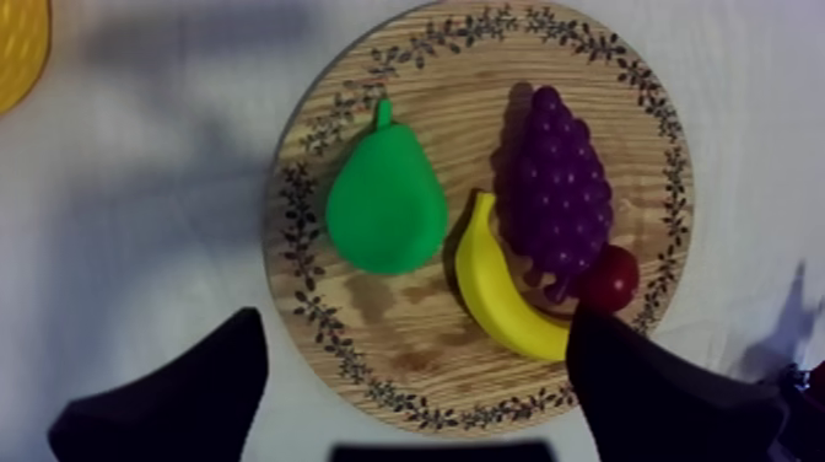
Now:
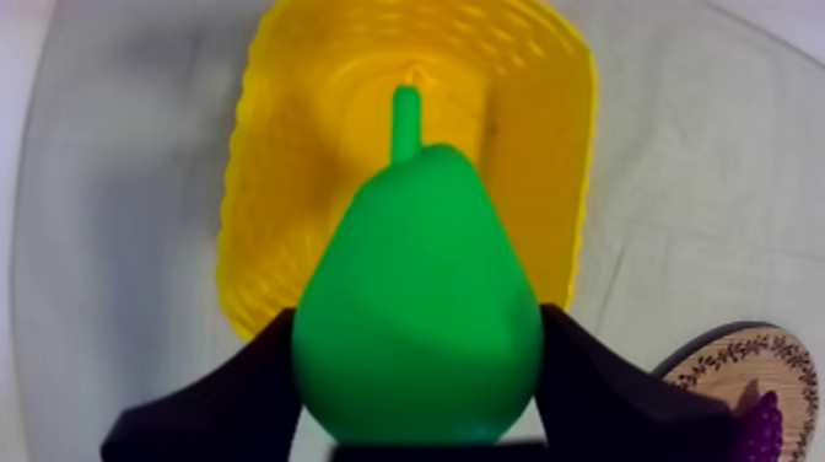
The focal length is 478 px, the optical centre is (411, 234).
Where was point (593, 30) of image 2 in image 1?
out of view
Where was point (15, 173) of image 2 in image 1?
out of view
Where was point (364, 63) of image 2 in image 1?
out of view
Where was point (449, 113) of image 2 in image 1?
out of view
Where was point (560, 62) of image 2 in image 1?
out of view
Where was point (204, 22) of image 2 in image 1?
out of view
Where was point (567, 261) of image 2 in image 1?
out of view
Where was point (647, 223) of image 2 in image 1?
out of view
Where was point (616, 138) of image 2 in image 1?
out of view
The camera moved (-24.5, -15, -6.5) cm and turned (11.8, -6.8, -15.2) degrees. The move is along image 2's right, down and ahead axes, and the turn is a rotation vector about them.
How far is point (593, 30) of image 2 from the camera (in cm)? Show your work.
Same point in image 1: out of view, so can't triangulate
Depth ~ 35.5 cm
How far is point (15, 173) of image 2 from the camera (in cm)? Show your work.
Same point in image 1: out of view, so can't triangulate
Depth ~ 34.2 cm
